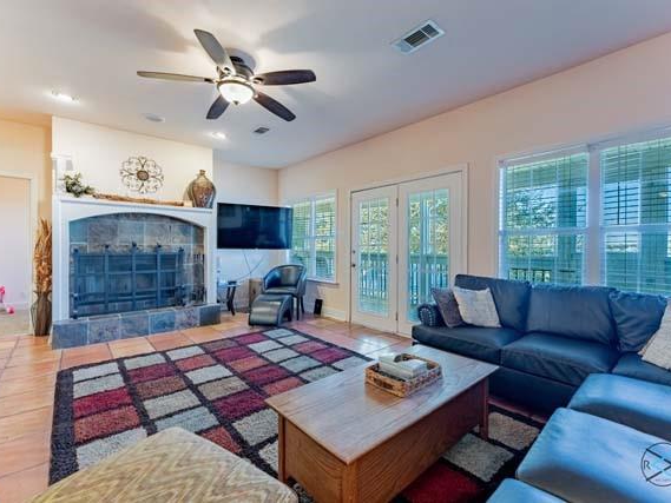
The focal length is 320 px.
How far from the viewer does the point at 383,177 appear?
4.42m

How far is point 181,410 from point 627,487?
2.39m

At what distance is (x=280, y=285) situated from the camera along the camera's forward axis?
5.39 metres

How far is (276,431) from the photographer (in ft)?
6.68

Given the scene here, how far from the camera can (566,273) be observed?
2.88 metres

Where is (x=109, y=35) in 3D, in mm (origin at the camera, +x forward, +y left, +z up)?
(2422, 1653, 1578)

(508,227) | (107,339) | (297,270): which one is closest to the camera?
(508,227)

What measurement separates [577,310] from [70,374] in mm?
4269

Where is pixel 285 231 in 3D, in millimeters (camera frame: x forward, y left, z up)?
(5738, 865, 350)

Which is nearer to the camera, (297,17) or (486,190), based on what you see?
(297,17)

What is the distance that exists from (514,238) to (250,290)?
4317 mm

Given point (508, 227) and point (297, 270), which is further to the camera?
point (297, 270)

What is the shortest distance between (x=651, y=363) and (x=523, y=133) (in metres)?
2.15

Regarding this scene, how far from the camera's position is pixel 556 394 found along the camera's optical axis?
6.69ft

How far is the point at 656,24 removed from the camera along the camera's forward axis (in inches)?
85.8

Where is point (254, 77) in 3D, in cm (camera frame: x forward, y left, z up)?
(255, 63, 136)

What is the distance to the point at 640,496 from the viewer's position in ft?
2.99

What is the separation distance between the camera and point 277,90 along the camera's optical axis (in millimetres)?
3196

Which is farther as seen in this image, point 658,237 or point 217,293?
point 217,293

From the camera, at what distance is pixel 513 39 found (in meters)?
2.37

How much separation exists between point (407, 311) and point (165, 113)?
12.4ft

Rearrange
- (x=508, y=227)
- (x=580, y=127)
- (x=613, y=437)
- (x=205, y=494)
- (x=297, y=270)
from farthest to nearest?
(x=297, y=270) → (x=508, y=227) → (x=580, y=127) → (x=613, y=437) → (x=205, y=494)

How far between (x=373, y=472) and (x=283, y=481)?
0.51 m
